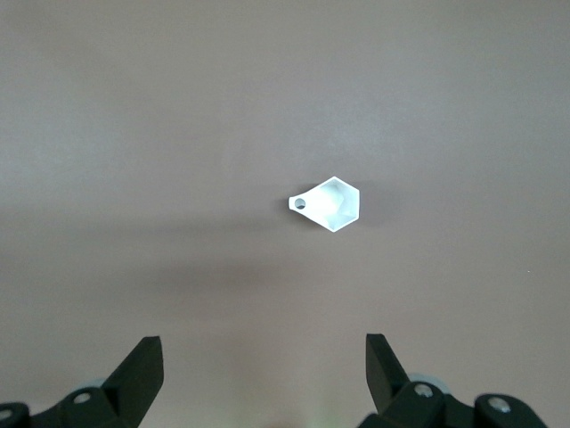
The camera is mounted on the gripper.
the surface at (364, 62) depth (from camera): 0.605 meters.
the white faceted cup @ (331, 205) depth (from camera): 0.598 meters.
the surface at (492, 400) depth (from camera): 0.099 meters.
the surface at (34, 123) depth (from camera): 0.639 meters.
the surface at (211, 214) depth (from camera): 0.653 meters.
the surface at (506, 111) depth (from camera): 0.609 meters.
